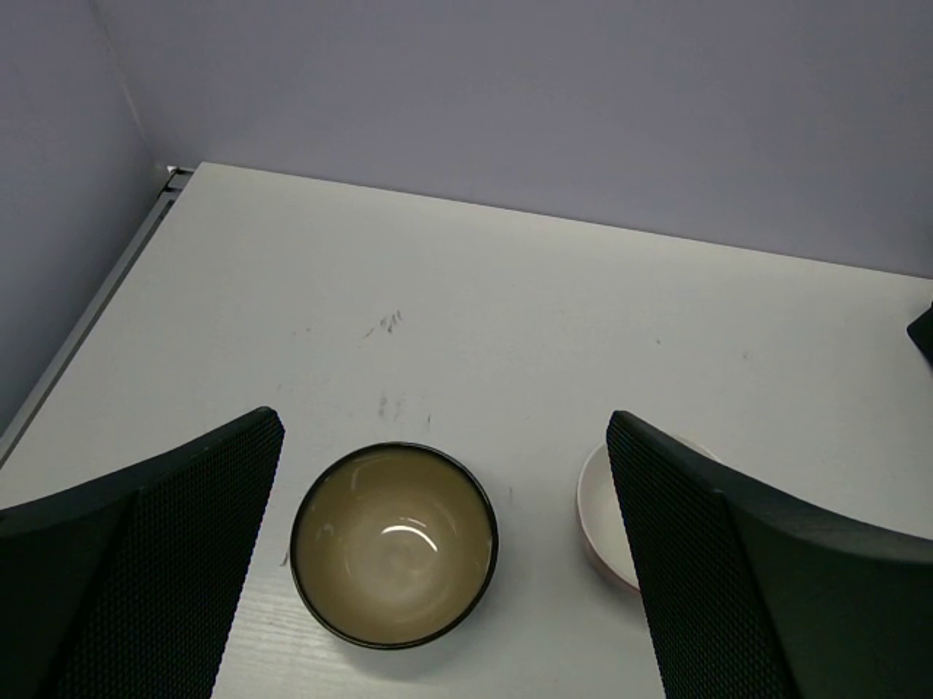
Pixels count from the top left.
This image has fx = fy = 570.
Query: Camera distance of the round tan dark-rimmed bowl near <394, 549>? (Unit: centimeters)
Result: 38.6 cm
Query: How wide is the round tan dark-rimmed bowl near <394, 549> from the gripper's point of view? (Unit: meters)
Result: 0.122 m
